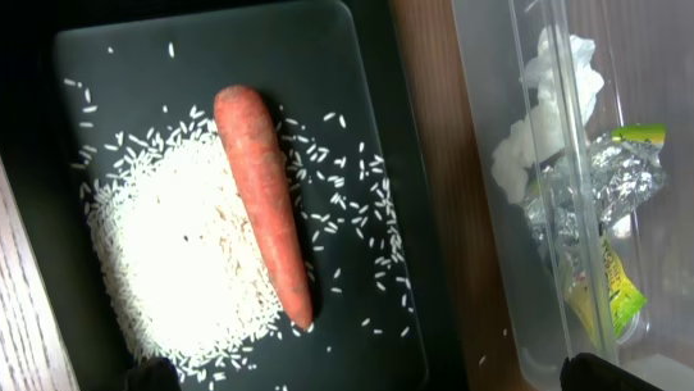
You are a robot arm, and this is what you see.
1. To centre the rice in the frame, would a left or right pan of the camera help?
Left
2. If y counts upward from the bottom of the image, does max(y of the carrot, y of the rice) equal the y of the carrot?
Yes
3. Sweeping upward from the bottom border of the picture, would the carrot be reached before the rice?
No
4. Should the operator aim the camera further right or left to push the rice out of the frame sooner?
Right
